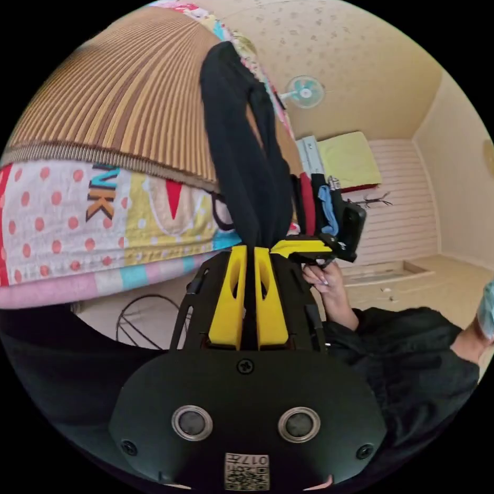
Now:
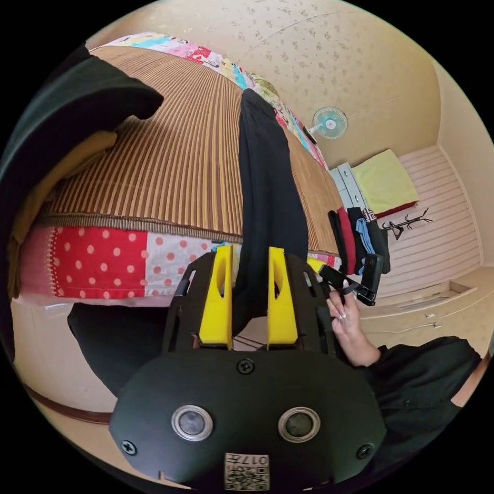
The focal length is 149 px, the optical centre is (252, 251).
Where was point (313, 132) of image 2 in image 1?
[285, 97]
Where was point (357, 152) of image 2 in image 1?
[326, 127]
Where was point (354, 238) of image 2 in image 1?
[314, 205]
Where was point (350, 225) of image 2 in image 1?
[312, 192]
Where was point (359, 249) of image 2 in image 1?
[320, 218]
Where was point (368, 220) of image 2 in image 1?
[333, 188]
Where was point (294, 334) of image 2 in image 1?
on the gripper
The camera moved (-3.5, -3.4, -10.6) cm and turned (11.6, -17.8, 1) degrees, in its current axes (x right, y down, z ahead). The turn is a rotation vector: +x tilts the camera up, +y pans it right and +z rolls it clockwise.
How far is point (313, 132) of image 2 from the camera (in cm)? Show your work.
Match in image 1: (285, 97)
Lens distortion: too large to triangulate
Estimated depth: about 120.1 cm
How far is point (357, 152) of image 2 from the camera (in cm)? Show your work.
Match in image 1: (326, 127)
Lens distortion: too large to triangulate
Estimated depth: about 158.5 cm
